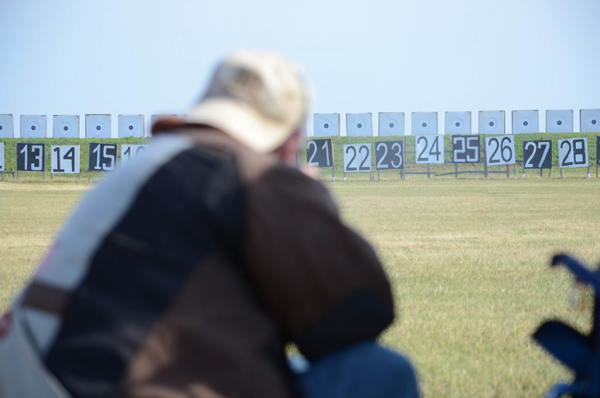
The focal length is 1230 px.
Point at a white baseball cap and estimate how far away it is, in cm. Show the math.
Pixel: (255, 99)
Opposite edges: (188, 113), (307, 93)
Apparent size = √((307 − 188)² + (113 − 93)²) = 121 px
Actual size ≈ 24.0 cm
Depth = focal length × actual size ÷ apparent size = 1230 × 24.0 ÷ 121 = 244.0 cm
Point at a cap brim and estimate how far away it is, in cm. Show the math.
Pixel: (241, 122)
Opposite edges: (195, 107), (285, 140)
Apparent size = √((285 − 195)² + (140 − 107)²) = 96 px
Actual size ≈ 18.8 cm
Depth = focal length × actual size ÷ apparent size = 1230 × 18.8 ÷ 96 = 240.9 cm
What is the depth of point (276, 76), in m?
2.421
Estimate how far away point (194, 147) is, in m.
2.278
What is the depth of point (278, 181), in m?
2.247
